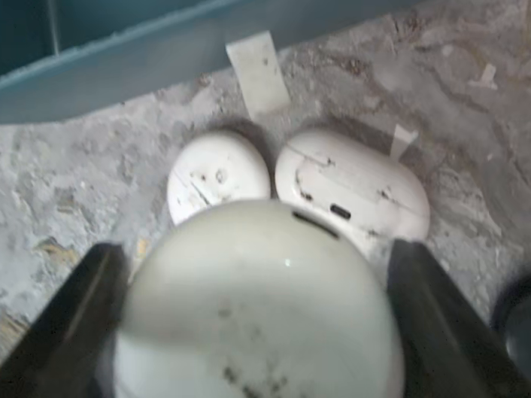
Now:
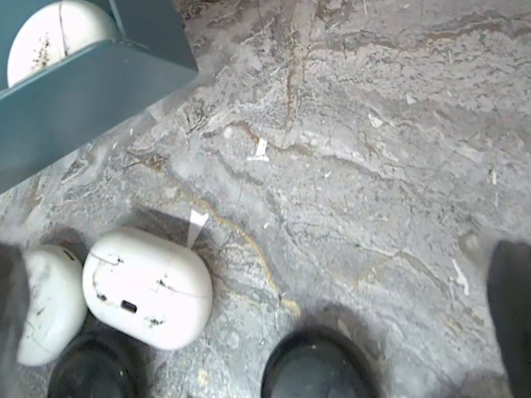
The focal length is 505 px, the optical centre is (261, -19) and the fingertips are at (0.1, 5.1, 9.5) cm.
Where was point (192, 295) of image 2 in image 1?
[416, 213]
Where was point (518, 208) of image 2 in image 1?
out of view
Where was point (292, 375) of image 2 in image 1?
out of view
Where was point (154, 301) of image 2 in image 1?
[373, 211]
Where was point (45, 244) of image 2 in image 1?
[218, 129]
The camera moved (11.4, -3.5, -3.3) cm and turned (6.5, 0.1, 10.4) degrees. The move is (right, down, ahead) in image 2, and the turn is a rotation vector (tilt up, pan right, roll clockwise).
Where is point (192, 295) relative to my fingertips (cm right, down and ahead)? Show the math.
Match in image 1: (416, 213)
Lens distortion: small
Corrected for the turn = (416, 213) rotated by (-6.5, -0.1, -10.4) degrees = (471, 251)
Shift in x = 471 - 192 = 279 px
Pixels from centre = 471 - 261 = 210 px
Depth = (focal length * move right - pixels from centre * move ahead) / shift = (505 * 11.4 - 210 * (-3.3)) / 279 = (5757 - (-693)) / 279 = 6450 / 279 = 23.1 cm
Right of the camera ≈ -3.2 cm
Down from the camera ≈ 13.4 cm
From the fingertips = (right, down, depth) - fingertips = (-3.2, 13.4, 23.1) - (0.1, 5.1, 9.5) = (-3.3, 8.3, 13.6) cm
Would closing now pinch that exact spot? no
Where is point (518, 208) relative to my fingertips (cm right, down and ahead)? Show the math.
Match in image 1: out of view, so can't triangulate
Estimated depth ≈ 21.7 cm
Right of the camera ≈ 11.1 cm
Down from the camera ≈ 9.1 cm
From the fingertips = (right, down, depth) - fingertips = (11.1, 9.1, 21.7) - (0.1, 5.1, 9.5) = (11.0, 4.0, 12.2) cm
Would closing now pinch that exact spot? no
